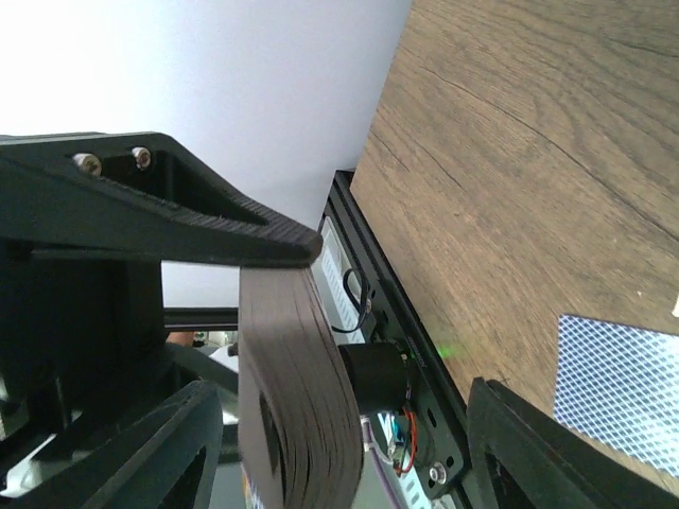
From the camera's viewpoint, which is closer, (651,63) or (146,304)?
(146,304)

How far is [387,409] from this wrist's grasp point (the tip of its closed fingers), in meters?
0.289

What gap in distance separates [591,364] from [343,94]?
41.2 cm

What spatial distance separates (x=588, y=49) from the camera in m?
0.229

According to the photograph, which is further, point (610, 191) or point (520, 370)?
point (520, 370)

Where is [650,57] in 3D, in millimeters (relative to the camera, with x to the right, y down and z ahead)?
(152, -95, 199)

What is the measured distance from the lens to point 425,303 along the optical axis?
1.207 feet

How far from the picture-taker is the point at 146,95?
456 millimetres

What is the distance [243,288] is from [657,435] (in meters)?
0.209

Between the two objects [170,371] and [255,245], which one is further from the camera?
[170,371]

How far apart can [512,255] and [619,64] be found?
0.121 meters

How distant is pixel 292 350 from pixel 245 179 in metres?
0.507

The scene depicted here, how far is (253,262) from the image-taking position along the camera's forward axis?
10.2 cm

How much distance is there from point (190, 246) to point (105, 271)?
0.060 meters

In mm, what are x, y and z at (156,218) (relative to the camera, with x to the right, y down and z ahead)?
(-43, -8, 97)

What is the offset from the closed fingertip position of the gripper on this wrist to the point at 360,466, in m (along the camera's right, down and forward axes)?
(0.003, 0.009, -0.010)

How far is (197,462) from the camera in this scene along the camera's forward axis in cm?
8.3

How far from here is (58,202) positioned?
0.303ft

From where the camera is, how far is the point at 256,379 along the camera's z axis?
0.252 feet

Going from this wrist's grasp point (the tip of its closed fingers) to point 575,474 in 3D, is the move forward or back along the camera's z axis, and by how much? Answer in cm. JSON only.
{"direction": "back", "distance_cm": 4.0}

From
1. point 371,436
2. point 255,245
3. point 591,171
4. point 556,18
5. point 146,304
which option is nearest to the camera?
point 255,245

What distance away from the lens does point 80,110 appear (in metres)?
0.447

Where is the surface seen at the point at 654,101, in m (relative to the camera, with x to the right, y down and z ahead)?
(0.152, -0.073, 0.196)

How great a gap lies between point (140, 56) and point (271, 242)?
0.429m

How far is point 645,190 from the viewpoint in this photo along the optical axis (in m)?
0.198

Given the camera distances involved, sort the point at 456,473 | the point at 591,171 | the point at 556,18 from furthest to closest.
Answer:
the point at 456,473 > the point at 556,18 > the point at 591,171

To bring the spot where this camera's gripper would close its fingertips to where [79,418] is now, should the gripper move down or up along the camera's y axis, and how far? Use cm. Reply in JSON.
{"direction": "down", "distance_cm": 1.9}
